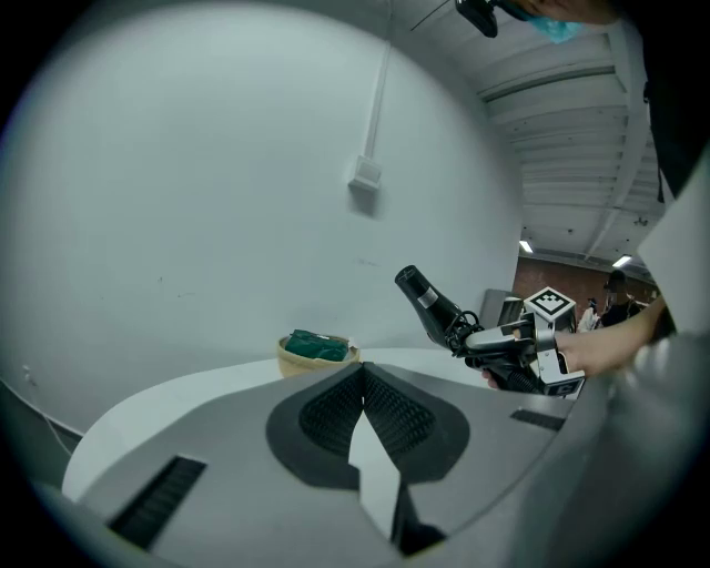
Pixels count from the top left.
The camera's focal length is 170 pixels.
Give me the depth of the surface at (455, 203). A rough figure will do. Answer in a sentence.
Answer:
I'd estimate 715 millimetres.
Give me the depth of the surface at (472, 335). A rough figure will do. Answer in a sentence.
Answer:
I'd estimate 238 millimetres.
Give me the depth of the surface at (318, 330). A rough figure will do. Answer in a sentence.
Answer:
I'd estimate 508 millimetres.
